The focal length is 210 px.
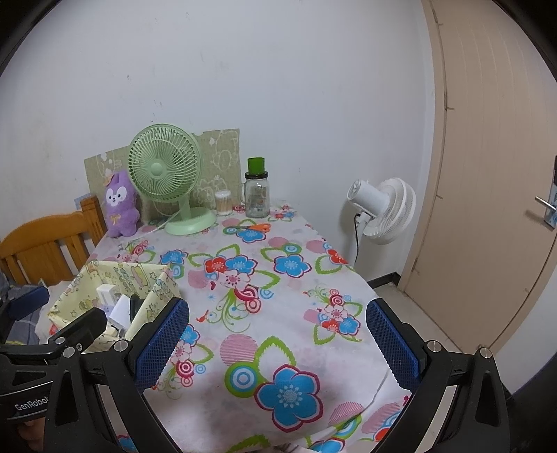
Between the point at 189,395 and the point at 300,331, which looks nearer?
the point at 189,395

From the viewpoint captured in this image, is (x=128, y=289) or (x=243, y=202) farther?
(x=243, y=202)

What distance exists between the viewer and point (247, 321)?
32.9 cm

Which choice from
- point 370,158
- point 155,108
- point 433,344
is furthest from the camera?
point 370,158

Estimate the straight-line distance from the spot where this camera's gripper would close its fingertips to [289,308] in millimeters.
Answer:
240

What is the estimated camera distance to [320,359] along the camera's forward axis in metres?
0.266

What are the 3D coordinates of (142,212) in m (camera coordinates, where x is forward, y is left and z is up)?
(0.670, 0.491, 0.096)

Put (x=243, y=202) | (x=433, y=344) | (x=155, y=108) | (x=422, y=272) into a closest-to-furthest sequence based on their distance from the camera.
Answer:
(x=433, y=344)
(x=155, y=108)
(x=243, y=202)
(x=422, y=272)

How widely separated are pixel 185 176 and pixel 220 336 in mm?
383

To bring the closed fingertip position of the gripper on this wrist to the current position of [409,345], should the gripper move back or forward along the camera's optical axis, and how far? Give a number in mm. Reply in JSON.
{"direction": "back", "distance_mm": 65}

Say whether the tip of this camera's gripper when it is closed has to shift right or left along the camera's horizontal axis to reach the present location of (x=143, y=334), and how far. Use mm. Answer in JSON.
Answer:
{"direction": "left", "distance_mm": 57}

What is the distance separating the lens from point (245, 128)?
66.0 cm

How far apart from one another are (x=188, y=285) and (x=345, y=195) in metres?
0.761

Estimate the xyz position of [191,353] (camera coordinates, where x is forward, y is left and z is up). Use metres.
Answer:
(0.267, 0.126, -0.170)

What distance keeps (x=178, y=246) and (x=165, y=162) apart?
223mm

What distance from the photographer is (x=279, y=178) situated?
787 mm

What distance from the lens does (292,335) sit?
30.6 centimetres

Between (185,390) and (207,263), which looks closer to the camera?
(185,390)

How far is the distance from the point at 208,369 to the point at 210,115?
2.290 ft

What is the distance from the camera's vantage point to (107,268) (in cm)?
30.1

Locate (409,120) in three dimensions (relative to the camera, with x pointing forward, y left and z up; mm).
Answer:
(811, -674, 602)

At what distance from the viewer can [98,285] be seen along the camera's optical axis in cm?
30.4

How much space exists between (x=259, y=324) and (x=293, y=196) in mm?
605

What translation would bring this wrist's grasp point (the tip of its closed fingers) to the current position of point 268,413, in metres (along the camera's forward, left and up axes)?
(0.067, 0.011, -0.175)

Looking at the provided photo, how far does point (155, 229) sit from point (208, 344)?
478 mm

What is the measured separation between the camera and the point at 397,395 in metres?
0.195

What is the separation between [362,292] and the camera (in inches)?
15.02
